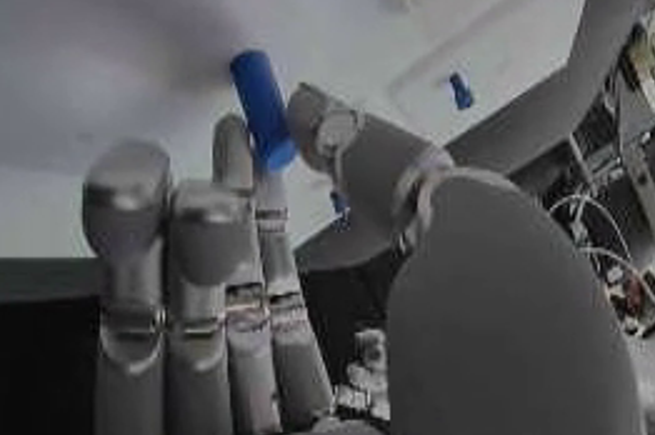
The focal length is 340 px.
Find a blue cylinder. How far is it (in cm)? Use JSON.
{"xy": [251, 71], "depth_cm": 11.9}
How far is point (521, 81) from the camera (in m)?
0.277
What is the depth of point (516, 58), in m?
0.232
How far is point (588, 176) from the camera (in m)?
1.019
